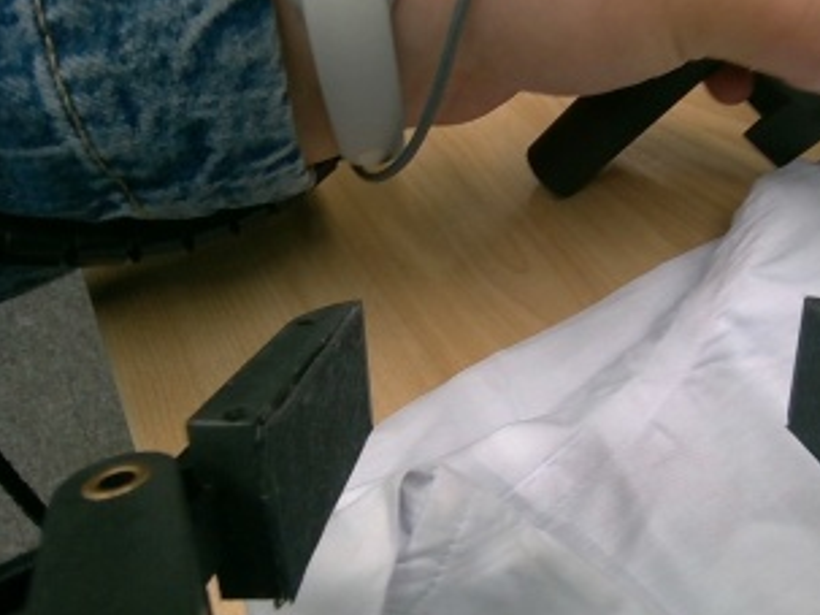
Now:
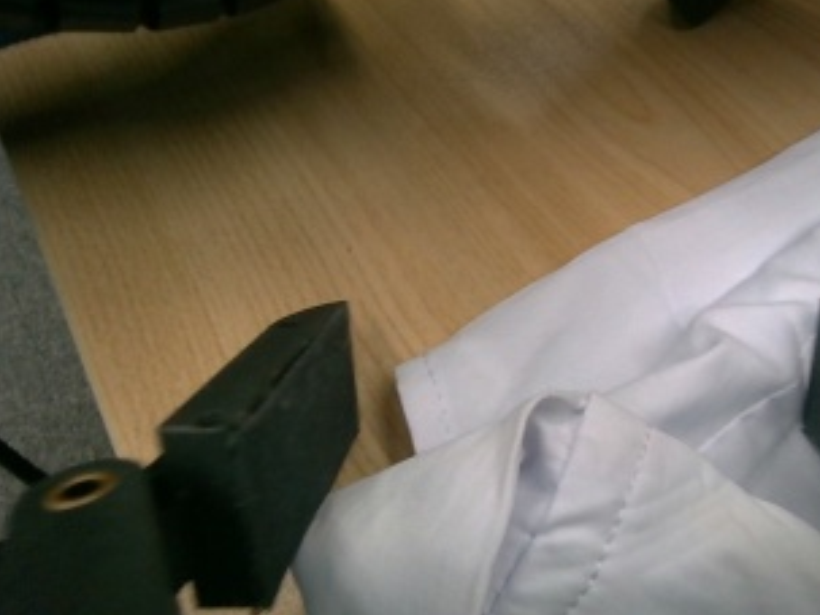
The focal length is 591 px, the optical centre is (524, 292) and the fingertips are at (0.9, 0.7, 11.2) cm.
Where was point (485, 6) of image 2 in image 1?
[421, 187]
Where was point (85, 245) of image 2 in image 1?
[141, 371]
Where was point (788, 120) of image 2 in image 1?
[625, 267]
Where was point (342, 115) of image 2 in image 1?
[314, 274]
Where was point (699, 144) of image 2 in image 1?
[558, 288]
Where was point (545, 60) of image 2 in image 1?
[458, 227]
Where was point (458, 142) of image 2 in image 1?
[391, 291]
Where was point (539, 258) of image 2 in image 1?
[436, 375]
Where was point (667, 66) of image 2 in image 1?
[544, 228]
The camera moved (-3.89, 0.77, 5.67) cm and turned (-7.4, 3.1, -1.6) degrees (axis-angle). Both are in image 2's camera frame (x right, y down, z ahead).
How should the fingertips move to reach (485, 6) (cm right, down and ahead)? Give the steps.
Match in image 1: (421, 187)
Lens distortion: small
Corrected for the turn = (421, 187) rotated by (7.4, -3.1, 1.6) degrees = (388, 101)
Disparity in x = 388 - 485 = -97 px
Pixels from centre = 388 - 524 = -136 px
Depth = (focal length * move right - pixels from centre * move ahead) / disparity = (591 * (-3.89) - (-136) * 5.67) / (-97) = (-2298.99 - (-771.12)) / (-97) = -1527.87 / (-97) = 15.8 cm
Right of the camera = (x - centre x) * depth / focal length = (485 - 524) * 15.8 / 591 = -1.0 cm
Down from the camera = (y - centre y) * depth / focal length = (6 - 292) * 15.8 / 591 = -7.6 cm
Offset = (right, down, depth) - fingertips = (-1.0, -7.6, 15.8) - (0.9, 0.7, 11.2) = (-1.9, -8.3, 4.6) cm
Between the fingers? no
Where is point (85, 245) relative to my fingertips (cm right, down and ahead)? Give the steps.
Match in image 1: (141, 371)
Lens distortion: small
Corrected for the turn = (141, 371) rotated by (7.4, -3.1, 1.6) degrees = (96, 284)
Disparity in y = 284 - 245 = 39 px
Pixels from centre = 284 - 292 = -8 px
Depth = (focal length * move down - pixels from centre * move ahead) / disparity = (591 * 0.77 - (-8) * 5.67) / 39 = (455.07 - (-45.36)) / 39 = 500.43 / 39 = 12.8 cm
Right of the camera = (x - centre x) * depth / focal length = (85 - 524) * 12.8 / 591 = -9.5 cm
Down from the camera = (y - centre y) * depth / focal length = (245 - 292) * 12.8 / 591 = -1.0 cm
Offset = (right, down, depth) - fingertips = (-9.5, -1.0, 12.8) - (0.9, 0.7, 11.2) = (-10.4, -1.7, 1.6) cm
Between the fingers? no
